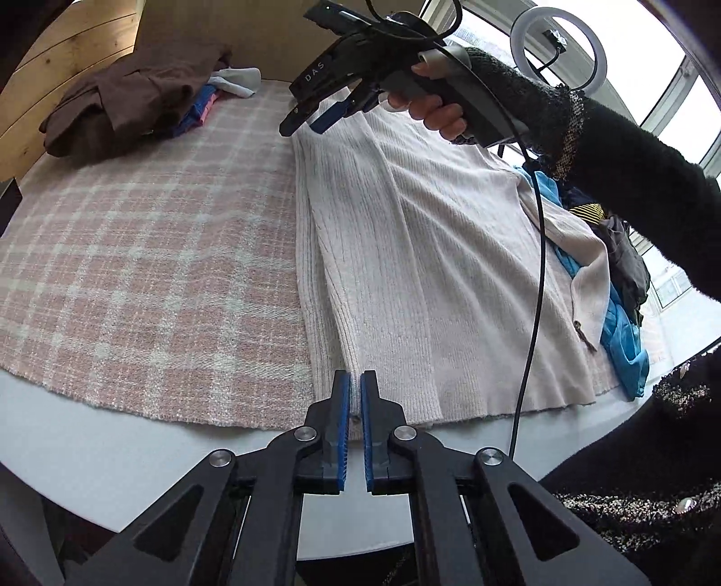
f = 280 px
> Point to the cream ribbed sweater, then give the depth in inches. It may not be in the frame, in which case answer N/A.
(406, 235), 8.8 inches
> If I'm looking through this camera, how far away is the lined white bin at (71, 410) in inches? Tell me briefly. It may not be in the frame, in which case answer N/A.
N/A
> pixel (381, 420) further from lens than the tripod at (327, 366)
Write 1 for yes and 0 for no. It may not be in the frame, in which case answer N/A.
N/A
> Find a pink plaid cloth. Give the pixel, then the depth in inches. It may not be in the frame, in which case answer N/A.
(158, 235), 6.6 inches
